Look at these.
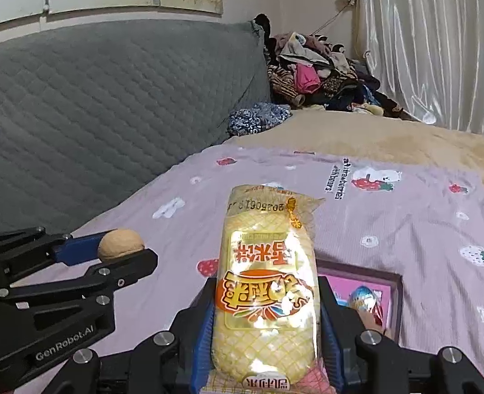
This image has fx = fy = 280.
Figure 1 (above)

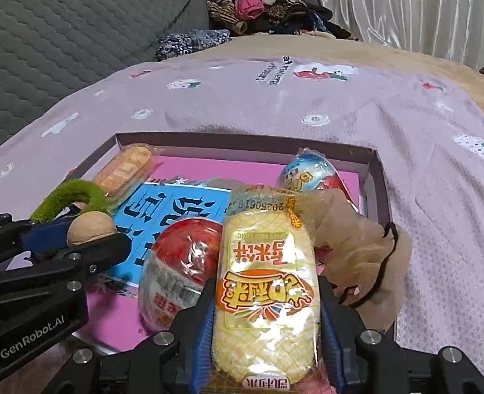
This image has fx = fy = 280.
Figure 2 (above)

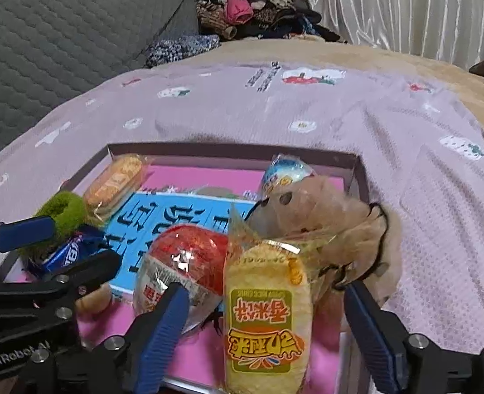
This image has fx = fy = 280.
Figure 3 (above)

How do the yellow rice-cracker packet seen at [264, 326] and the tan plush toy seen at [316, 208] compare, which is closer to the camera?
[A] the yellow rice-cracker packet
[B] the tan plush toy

[A]

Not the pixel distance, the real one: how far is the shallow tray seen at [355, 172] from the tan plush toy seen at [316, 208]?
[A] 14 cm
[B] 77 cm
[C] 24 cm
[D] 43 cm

[A]

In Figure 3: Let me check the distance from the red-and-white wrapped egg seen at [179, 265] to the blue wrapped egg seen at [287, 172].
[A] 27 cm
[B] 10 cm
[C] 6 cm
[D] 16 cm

[B]

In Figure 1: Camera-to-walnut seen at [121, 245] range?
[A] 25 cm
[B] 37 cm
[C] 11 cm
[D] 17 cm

[D]

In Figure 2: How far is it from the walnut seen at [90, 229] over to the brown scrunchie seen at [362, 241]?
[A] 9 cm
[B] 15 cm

[B]

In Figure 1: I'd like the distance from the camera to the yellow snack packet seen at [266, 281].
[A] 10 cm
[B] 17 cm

[A]

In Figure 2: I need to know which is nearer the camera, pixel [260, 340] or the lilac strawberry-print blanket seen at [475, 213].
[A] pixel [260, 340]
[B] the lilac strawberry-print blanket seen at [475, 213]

[A]

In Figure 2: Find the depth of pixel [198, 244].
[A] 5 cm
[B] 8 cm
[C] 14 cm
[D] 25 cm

[C]

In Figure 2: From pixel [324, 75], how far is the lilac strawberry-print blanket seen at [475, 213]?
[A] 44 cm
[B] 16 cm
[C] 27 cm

[A]

